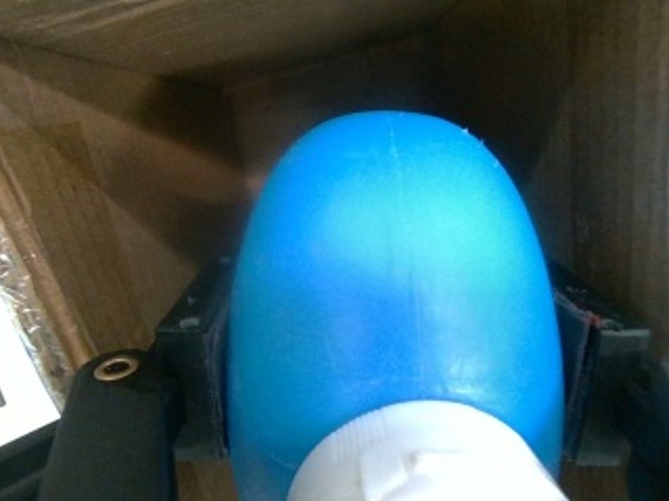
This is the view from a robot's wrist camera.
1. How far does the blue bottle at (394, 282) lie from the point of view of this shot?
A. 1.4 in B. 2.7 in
B. 2.7 in
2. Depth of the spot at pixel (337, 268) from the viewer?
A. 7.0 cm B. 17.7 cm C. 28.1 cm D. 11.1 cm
A. 7.0 cm
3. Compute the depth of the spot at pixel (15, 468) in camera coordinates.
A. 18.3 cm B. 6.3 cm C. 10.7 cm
B. 6.3 cm
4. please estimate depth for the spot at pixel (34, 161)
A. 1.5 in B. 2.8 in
B. 2.8 in
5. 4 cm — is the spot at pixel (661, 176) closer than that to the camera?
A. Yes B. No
B. No
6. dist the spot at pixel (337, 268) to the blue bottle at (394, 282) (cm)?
0.9 cm
